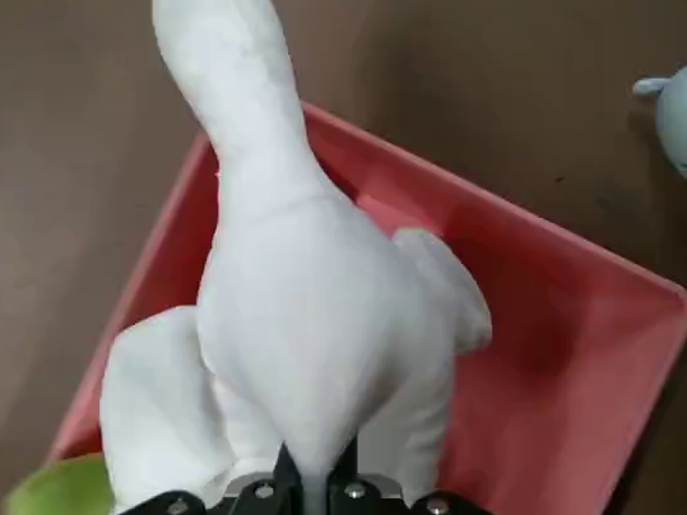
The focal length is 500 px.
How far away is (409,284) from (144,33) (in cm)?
27.1

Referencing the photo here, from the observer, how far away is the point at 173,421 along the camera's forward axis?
0.148 meters

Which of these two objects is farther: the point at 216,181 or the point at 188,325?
the point at 216,181

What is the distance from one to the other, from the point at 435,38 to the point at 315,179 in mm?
217

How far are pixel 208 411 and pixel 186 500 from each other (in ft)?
0.146

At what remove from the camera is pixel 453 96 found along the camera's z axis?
323mm

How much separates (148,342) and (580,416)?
0.742ft

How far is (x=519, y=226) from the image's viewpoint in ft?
0.780

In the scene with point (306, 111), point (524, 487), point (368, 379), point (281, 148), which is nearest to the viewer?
point (368, 379)

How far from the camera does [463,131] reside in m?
0.323

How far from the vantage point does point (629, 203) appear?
32.4cm

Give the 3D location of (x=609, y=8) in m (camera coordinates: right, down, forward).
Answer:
(0.176, -0.164, 0.326)

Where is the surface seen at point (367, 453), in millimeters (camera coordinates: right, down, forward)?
(7, 56, 138)

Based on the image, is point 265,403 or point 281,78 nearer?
point 265,403

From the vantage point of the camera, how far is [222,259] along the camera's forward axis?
14.8 centimetres

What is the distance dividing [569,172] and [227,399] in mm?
273

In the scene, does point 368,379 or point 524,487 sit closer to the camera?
point 368,379

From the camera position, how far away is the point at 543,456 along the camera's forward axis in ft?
0.907

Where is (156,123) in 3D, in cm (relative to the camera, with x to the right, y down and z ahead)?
(-11.9, -8.6, 31.8)

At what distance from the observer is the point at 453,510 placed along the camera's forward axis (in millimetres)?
98

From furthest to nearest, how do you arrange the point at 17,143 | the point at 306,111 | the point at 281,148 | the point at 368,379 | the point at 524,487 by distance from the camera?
the point at 17,143 → the point at 524,487 → the point at 306,111 → the point at 281,148 → the point at 368,379

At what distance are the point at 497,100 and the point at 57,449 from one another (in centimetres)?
31.4

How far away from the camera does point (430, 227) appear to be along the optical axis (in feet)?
1.026
